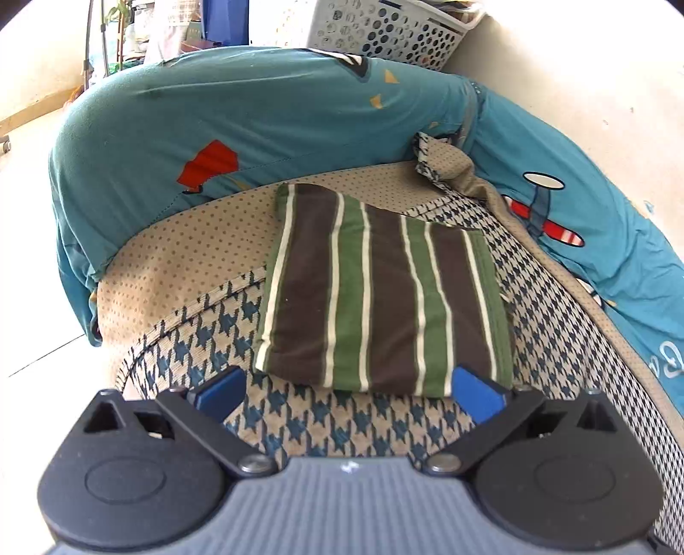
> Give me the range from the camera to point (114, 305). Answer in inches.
9.4
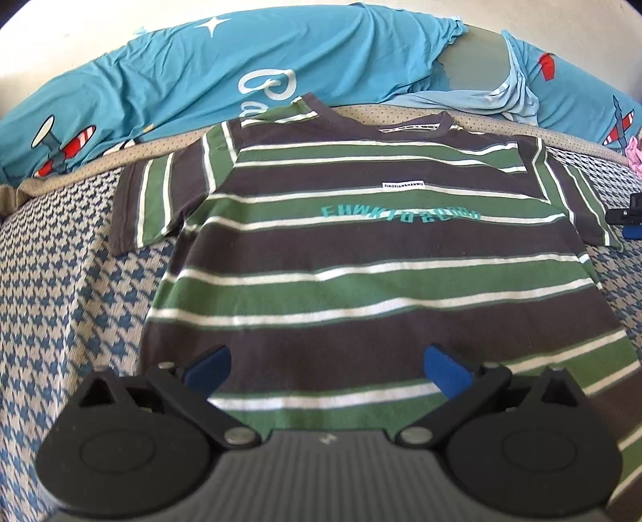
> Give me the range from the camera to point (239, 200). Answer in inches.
9.7
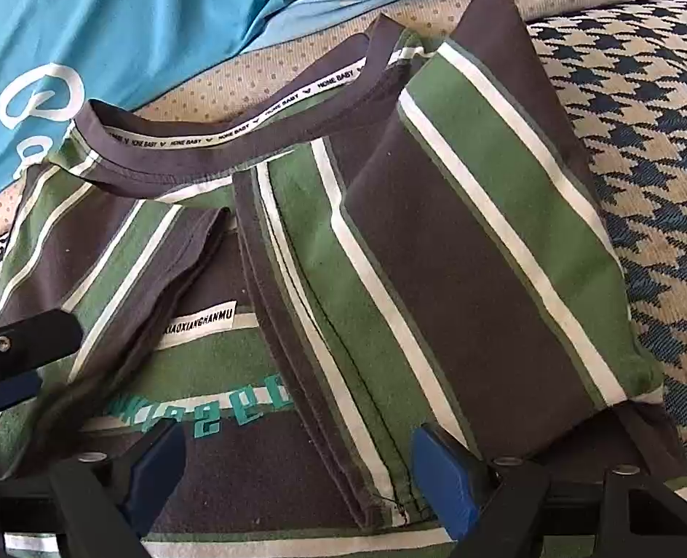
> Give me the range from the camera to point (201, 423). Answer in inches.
7.4
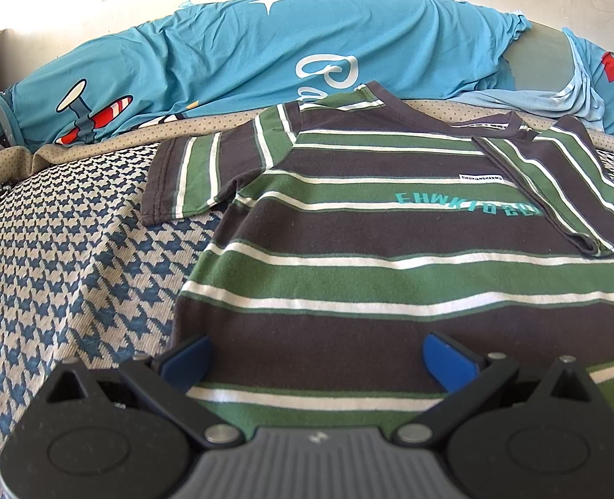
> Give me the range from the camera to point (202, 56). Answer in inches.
14.1
